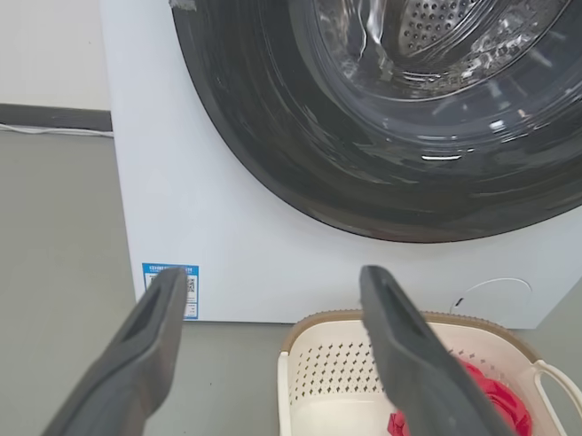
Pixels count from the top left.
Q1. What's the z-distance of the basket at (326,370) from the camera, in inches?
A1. 20.7 inches.

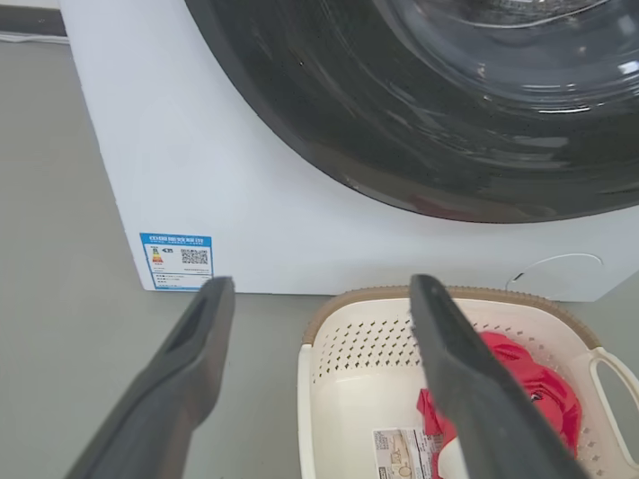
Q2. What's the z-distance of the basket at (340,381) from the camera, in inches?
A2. 19.4 inches.

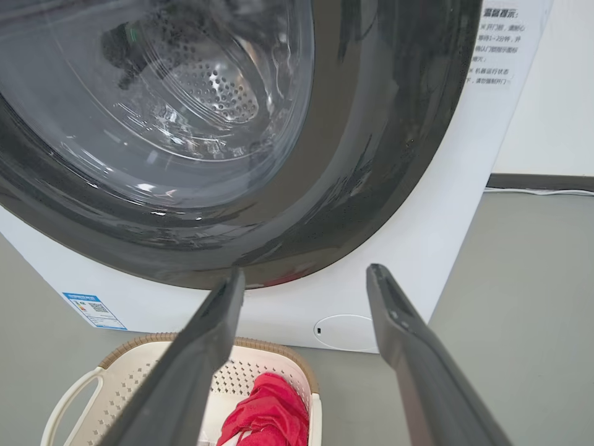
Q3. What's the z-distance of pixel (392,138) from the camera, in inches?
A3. 7.6 inches.

